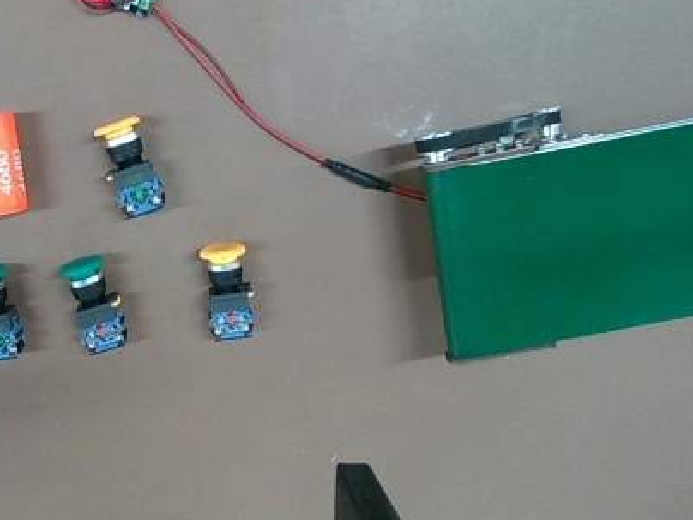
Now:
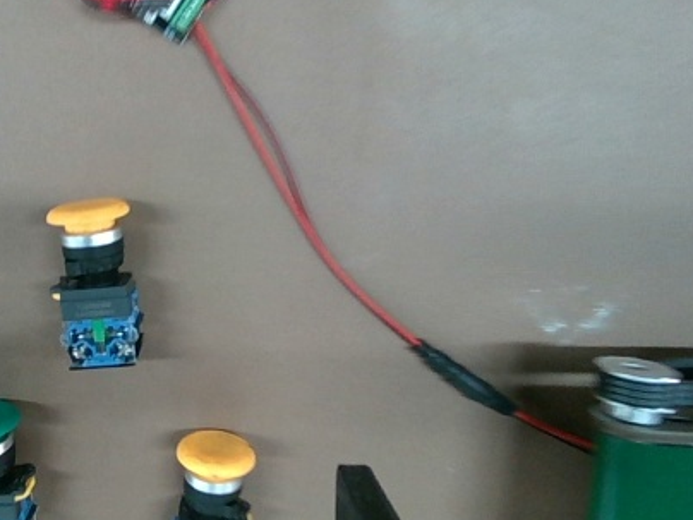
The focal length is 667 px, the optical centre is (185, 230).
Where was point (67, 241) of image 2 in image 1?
[108, 144]
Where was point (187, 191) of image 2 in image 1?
[170, 103]
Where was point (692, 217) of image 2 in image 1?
[463, 50]
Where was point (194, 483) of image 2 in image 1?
[213, 268]
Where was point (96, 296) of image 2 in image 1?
[132, 171]
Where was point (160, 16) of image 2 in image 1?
[132, 4]
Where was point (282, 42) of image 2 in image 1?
[204, 3]
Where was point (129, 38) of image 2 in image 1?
[116, 22]
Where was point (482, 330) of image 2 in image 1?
[361, 144]
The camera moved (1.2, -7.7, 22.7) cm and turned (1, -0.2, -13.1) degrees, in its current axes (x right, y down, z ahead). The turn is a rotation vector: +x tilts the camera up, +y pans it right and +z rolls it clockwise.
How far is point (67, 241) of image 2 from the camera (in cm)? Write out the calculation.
Same point in image 1: (108, 144)
Lens distortion: small
Without the rotation = (108, 144) rotated by (-1, 0.2, 13.1) degrees = (131, 141)
Disparity in y = 141 − 241 = -100 px
Pixels from centre = 141 − 230 = -89 px
Depth = (focal length × move down − pixels from centre × move ahead) / disparity = (667 × (-7.7) − (-89) × 22.7) / (-100) = (-5135.9 − (-2020.3)) / (-100) = -3115.6 / (-100) = 31.2 cm
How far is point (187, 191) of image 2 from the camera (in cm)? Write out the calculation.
Same point in image 1: (170, 103)
Lens distortion: small
Without the rotation = (170, 103) rotated by (-1, 0.2, 13.1) degrees = (200, 115)
Disparity in y = 115 − 191 = -76 px
Pixels from centre = 115 − 230 = -115 px
Depth = (focal length × move down − pixels from centre × move ahead) / disparity = (667 × (-7.7) − (-115) × 22.7) / (-76) = (-5135.9 − (-2610.5)) / (-76) = -2525.4 / (-76) = 33.2 cm
